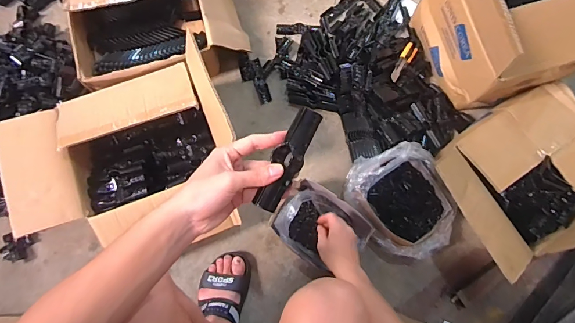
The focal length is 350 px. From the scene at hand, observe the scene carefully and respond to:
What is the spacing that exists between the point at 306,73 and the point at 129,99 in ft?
1.474

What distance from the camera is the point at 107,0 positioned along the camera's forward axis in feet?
2.769

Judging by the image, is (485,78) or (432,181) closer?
(485,78)

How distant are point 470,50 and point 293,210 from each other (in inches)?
20.34

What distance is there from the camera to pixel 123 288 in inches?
15.02

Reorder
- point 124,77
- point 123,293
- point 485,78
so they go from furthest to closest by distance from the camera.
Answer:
point 124,77, point 485,78, point 123,293

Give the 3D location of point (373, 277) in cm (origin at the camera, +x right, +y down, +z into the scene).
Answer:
(20.5, 27.5, 84.0)

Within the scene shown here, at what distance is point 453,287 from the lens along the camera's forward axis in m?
0.874

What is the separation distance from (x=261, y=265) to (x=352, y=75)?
1.754 ft

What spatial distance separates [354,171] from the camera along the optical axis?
2.730 ft

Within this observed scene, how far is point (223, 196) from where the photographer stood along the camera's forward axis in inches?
15.19

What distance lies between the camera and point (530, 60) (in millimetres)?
734

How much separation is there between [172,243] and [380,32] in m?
0.837

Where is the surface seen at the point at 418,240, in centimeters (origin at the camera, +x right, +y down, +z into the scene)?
(30.3, 18.4, 81.9)

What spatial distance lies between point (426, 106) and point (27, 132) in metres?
0.944

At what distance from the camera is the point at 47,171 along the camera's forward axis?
2.458ft

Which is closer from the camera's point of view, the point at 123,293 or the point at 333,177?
the point at 123,293

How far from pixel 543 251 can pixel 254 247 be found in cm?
62.3

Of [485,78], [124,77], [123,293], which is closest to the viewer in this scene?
[123,293]

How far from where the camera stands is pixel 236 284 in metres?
0.806

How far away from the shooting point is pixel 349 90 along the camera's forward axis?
923 millimetres

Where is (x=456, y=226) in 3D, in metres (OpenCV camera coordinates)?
(0.425, 0.165, 0.892)
